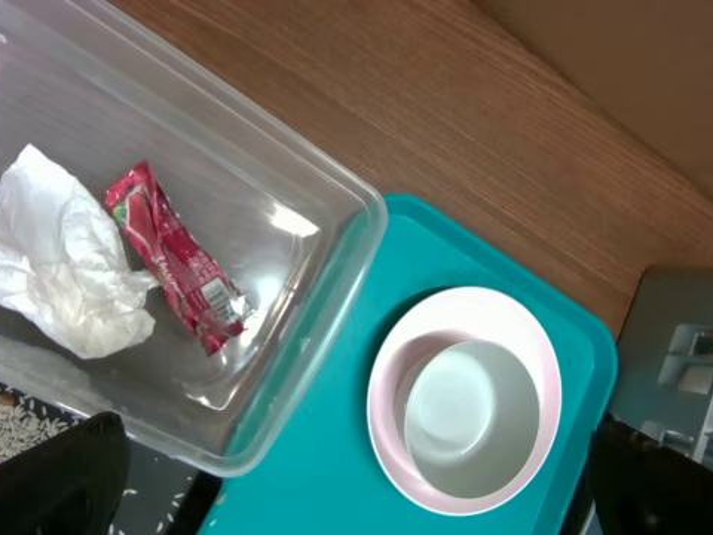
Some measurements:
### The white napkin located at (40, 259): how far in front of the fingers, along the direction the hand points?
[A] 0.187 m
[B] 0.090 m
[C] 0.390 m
[A] 0.187 m

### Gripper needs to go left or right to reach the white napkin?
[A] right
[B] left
[B] left

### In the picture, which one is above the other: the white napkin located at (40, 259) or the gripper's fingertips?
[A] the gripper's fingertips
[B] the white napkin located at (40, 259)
[B] the white napkin located at (40, 259)

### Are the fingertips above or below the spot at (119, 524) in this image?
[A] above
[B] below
[A] above

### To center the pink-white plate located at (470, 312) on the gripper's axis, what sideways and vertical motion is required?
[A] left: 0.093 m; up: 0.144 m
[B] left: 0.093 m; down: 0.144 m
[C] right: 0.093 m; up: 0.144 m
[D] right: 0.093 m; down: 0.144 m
[D] right: 0.093 m; down: 0.144 m

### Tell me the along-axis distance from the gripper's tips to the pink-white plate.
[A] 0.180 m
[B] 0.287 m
[B] 0.287 m

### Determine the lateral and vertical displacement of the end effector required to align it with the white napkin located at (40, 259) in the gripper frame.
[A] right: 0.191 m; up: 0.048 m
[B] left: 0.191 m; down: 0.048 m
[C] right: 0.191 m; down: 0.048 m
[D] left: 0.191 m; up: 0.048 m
[B] left: 0.191 m; down: 0.048 m

